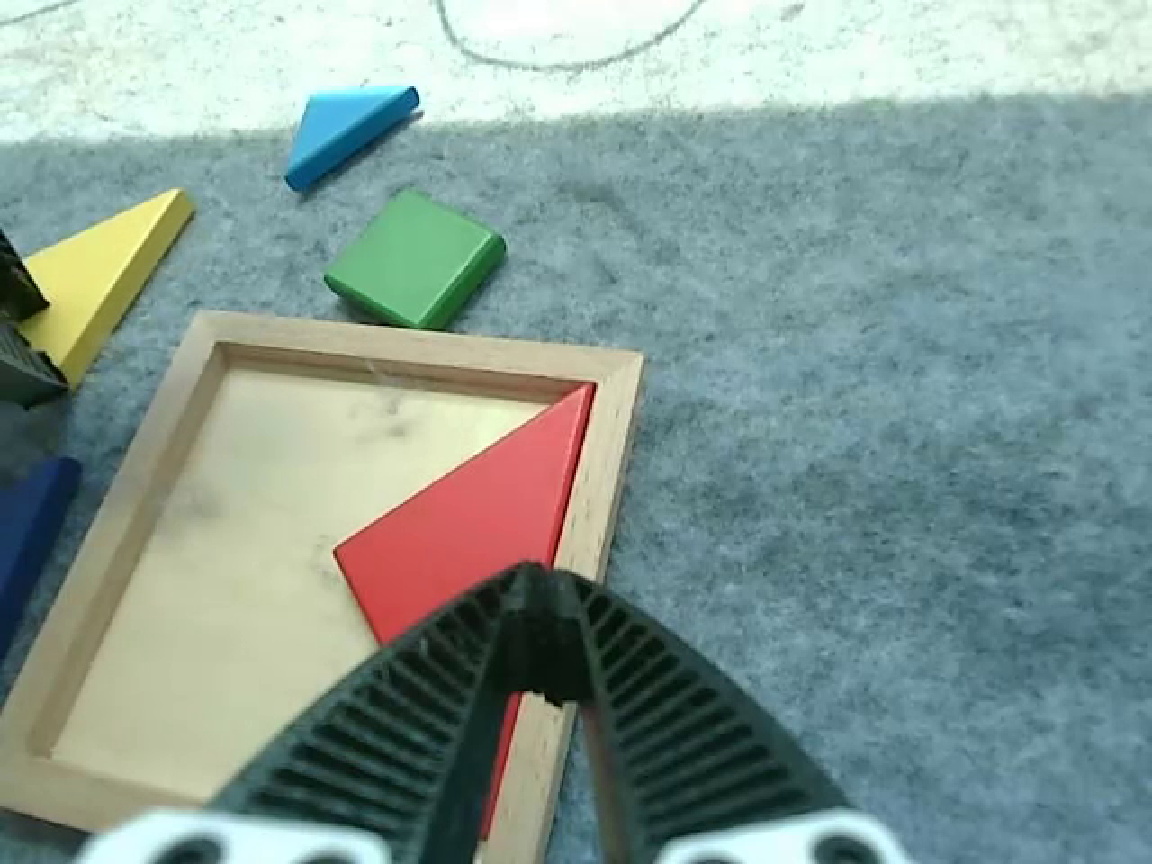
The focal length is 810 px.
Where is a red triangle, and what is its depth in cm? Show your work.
Location: (477, 522)
Edge pixels: (361, 609), (575, 469)
Size in the image = sqrt((575 - 361)^2 + (609 - 469)^2) = 256 px
Actual size: about 5.3 cm
Depth = focal length * actual size / size in the image = 810 * 5.3 / 256 = 16.8 cm
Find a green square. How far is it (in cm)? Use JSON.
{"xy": [420, 258], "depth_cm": 21.1}
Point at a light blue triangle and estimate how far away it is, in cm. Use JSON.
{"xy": [351, 132], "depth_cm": 23.8}
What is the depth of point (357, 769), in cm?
8.4
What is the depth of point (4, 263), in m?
0.221
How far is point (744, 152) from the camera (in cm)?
22.2
